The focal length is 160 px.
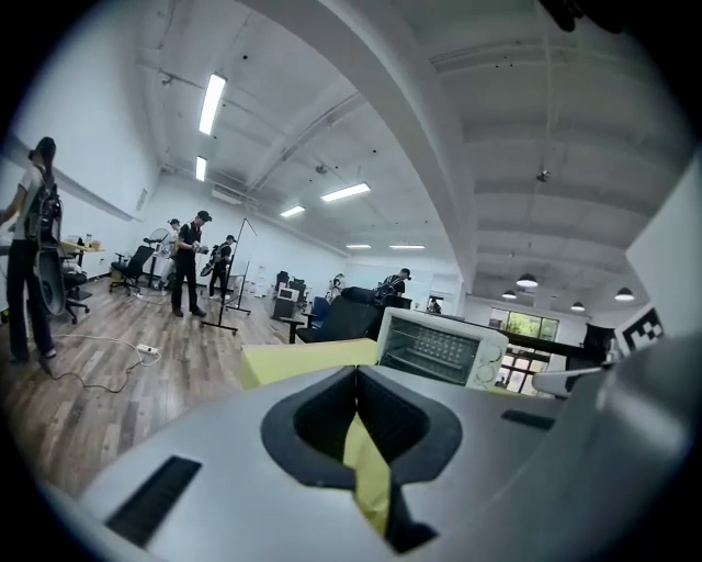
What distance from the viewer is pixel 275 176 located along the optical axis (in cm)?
346.7

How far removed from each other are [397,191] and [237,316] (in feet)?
14.088

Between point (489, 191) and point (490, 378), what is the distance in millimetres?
3553

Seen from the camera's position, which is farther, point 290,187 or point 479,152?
point 290,187

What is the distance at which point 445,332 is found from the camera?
0.469 meters

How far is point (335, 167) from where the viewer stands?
3046 millimetres

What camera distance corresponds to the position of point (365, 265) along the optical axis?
5878 mm

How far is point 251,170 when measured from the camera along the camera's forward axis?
10.671 ft

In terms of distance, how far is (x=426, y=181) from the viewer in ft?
4.221

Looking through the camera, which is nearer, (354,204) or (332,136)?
(332,136)

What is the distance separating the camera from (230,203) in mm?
3985

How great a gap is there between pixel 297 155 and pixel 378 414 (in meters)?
3.912

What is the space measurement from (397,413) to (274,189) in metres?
5.301

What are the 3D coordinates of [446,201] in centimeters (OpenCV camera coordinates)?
(97.7, -84.6, 147.4)

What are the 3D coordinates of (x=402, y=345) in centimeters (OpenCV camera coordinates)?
(18.9, 23.6, 59.5)

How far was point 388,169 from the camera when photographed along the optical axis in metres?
2.843

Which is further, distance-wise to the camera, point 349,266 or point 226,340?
point 349,266

